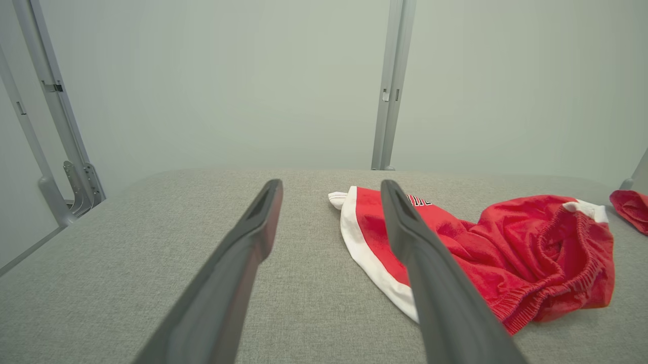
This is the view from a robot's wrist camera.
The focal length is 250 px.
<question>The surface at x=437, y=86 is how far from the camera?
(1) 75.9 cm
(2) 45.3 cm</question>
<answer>1</answer>
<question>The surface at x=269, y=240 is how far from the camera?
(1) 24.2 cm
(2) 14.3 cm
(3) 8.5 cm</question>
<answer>3</answer>
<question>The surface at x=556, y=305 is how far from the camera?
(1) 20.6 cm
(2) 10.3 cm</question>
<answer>1</answer>
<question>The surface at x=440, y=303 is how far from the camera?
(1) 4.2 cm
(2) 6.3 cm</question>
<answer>2</answer>
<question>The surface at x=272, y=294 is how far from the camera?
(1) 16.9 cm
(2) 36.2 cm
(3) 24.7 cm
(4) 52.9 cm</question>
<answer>3</answer>
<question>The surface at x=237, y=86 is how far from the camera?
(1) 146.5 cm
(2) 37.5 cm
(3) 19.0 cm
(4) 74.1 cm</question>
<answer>4</answer>
